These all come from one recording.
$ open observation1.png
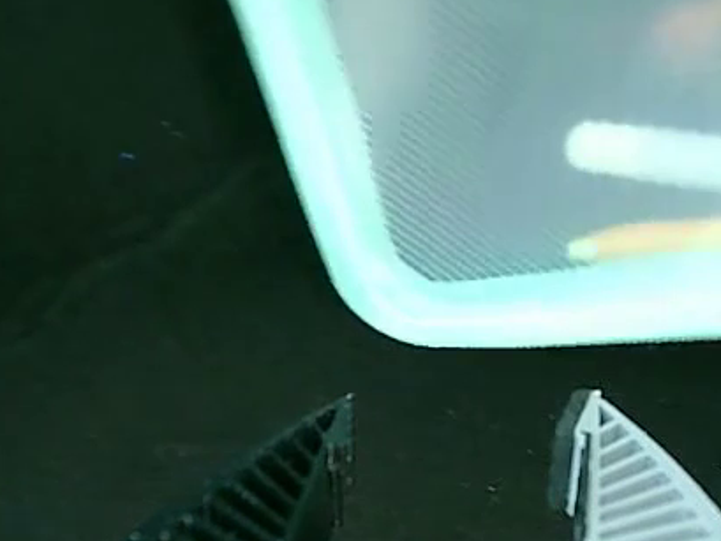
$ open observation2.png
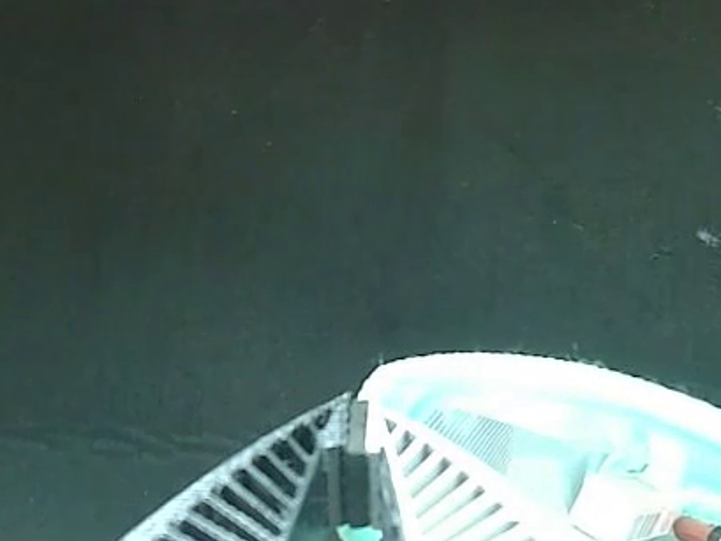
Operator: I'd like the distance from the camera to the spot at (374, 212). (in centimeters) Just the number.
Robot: 33.4
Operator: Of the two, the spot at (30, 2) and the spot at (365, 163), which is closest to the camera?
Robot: spot at (365, 163)
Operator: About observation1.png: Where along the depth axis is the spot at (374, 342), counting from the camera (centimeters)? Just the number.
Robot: 21.6
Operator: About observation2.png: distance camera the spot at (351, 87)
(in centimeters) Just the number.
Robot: 34.6
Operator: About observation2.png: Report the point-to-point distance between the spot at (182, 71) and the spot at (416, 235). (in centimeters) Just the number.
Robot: 13.3
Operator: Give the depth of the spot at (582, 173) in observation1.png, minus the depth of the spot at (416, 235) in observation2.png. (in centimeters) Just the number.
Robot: -13.1
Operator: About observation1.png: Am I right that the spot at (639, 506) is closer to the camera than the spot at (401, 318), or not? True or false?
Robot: True
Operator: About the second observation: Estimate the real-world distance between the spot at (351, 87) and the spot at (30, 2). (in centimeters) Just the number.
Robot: 16.4
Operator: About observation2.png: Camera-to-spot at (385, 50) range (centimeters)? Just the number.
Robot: 34.5
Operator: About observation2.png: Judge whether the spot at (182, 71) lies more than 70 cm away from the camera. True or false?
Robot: False
